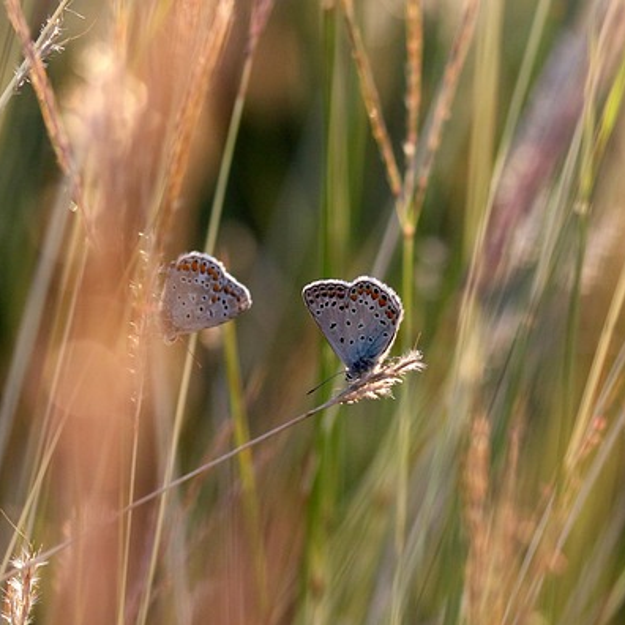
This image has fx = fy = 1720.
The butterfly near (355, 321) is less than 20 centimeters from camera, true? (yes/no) No.
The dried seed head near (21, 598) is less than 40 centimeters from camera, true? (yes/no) Yes.
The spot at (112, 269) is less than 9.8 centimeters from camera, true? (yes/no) No.
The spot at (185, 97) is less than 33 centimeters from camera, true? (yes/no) Yes.
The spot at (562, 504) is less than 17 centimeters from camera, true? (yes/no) No.
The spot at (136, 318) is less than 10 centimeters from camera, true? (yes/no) No.
